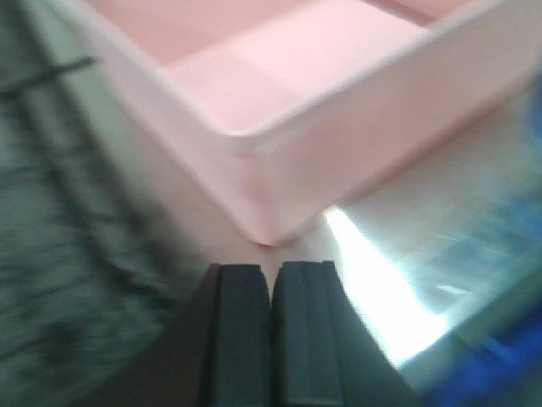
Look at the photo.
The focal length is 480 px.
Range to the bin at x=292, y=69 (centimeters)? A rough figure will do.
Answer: Roughly 41 centimeters
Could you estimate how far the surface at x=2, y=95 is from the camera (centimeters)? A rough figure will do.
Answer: Roughly 43 centimeters
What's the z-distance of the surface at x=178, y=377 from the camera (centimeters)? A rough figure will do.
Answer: Roughly 8 centimeters
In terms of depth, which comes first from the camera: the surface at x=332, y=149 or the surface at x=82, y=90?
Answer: The surface at x=332, y=149
